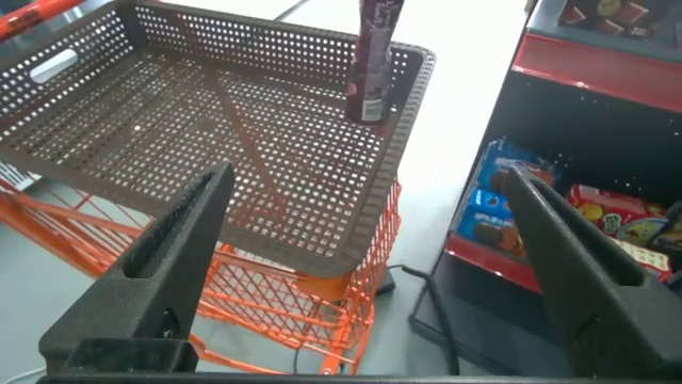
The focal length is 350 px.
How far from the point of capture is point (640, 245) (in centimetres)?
66.1

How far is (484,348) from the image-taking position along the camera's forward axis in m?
0.985

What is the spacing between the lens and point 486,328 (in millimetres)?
1015

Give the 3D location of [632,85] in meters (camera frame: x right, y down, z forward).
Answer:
(0.299, -0.113, 0.351)

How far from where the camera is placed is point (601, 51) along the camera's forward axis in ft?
1.165

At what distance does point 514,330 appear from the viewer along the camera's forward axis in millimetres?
1008

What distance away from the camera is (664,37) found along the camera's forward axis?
35.1 cm

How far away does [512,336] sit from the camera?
0.999 m

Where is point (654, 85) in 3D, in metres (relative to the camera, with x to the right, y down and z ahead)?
(0.315, -0.111, 0.344)

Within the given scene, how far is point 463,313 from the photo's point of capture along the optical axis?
1044mm

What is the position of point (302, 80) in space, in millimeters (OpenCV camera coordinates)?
(-60, -183, 547)

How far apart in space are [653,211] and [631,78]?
16.29 inches

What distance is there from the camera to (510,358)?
0.966 metres

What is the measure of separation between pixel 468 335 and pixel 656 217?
568 millimetres
